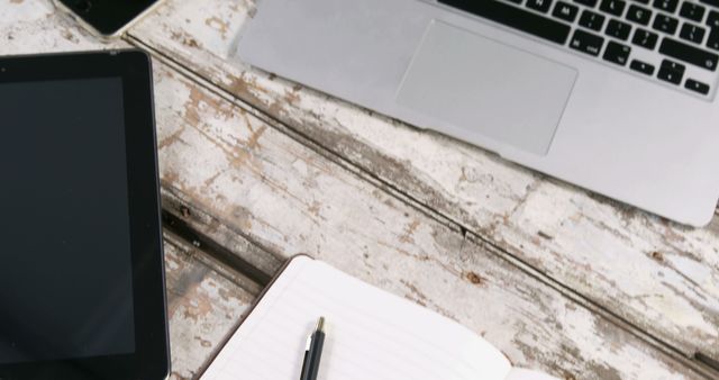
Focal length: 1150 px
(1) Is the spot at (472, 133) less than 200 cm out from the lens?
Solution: yep
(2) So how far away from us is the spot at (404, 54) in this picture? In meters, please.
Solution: 0.80 m
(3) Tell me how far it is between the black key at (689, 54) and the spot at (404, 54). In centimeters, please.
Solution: 19 cm
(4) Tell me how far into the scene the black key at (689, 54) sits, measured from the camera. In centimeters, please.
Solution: 78 cm
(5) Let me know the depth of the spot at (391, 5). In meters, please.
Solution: 0.81 m
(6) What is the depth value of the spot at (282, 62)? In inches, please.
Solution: 32 in
